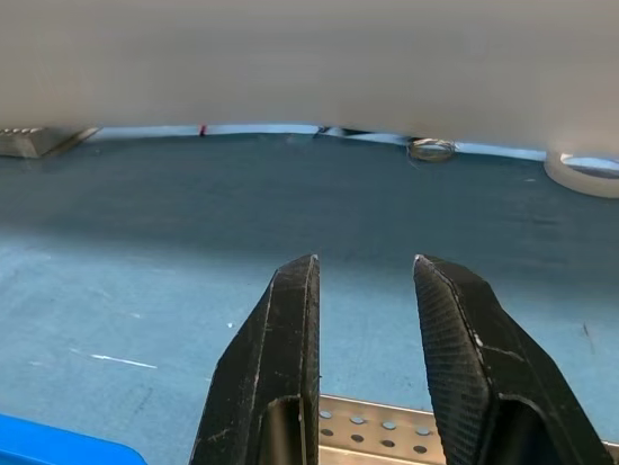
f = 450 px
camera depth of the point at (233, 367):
0.067 m
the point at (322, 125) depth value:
0.522 m
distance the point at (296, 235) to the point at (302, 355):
0.307 m
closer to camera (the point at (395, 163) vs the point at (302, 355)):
the point at (302, 355)
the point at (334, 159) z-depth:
0.487 m
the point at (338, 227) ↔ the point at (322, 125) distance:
0.189 m
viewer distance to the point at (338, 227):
0.379 m
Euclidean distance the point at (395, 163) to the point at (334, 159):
0.066 m
